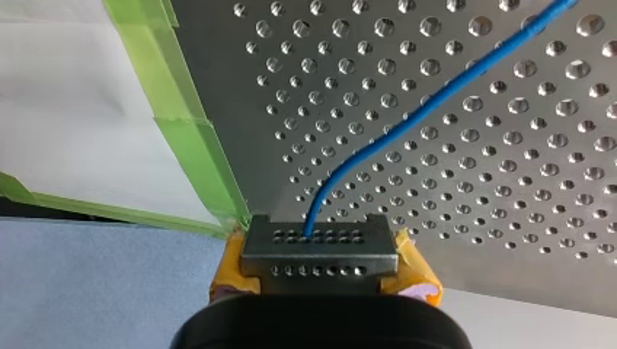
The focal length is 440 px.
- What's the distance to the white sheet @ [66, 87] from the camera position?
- 31.2 centimetres
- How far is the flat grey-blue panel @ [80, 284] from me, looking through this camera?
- 53.4 centimetres
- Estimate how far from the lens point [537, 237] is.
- 27.2 centimetres
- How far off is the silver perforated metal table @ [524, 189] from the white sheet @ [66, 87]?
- 30.8 centimetres
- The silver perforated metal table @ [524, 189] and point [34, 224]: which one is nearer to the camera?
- the silver perforated metal table @ [524, 189]
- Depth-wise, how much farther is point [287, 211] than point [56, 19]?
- 7.5 centimetres
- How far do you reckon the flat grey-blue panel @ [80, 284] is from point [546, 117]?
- 53.0 centimetres
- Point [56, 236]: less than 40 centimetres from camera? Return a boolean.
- false
